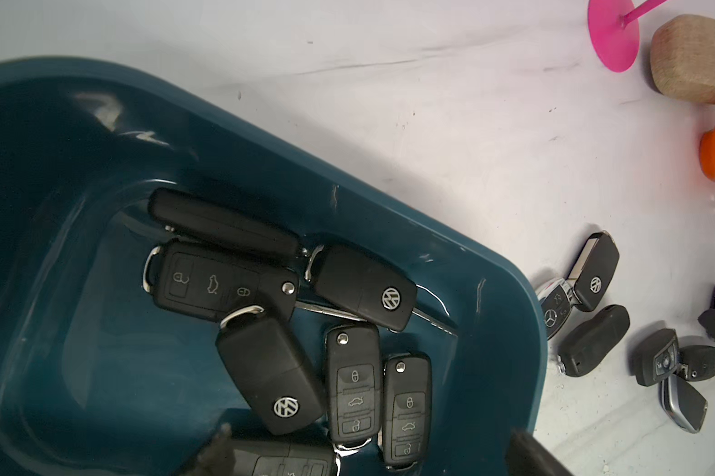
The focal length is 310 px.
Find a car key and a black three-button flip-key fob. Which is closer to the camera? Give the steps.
Car key: at (262, 355), depth ≈ 13.9 cm
Black three-button flip-key fob: at (353, 362), depth ≈ 16.7 cm
Compare the depths: 13.9 < 16.7
Closer to the camera: car key
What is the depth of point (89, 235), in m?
0.134
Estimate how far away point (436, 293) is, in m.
0.200
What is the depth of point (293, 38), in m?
0.170
